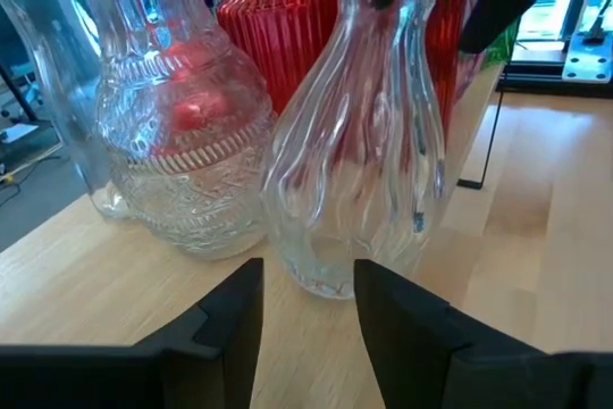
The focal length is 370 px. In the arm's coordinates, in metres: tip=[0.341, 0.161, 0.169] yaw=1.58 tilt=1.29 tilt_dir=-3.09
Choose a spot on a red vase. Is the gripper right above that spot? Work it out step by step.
Red vase: at (277, 28)
Going straight down, the gripper lands at: (318, 335)
Gap right in the image ≈ 0.000 m
Gap up in the image ≈ 0.095 m
Image right, in the arm's axes = (cos(yaw), sin(yaw)) = (cos(1.58), sin(1.58)) = (-0.009, 1.000)
Image up, in the arm's axes = (-sin(yaw), cos(yaw)) = (-1.000, -0.009)
Move = gap right × image right + gap up × image up = 0.000 × (-0.009, 1.000) + 0.095 × (-1.000, -0.009) = (-0.095, -0.001) m
New position = tip + move = (0.341, 0.161) + (-0.095, -0.001) = (0.246, 0.160) m
Length of the move = √((-0.095)² + (-0.001)²) = 0.095 m
Lined up (within 0.02 m)? 0.095 ≥ 0.02, so no
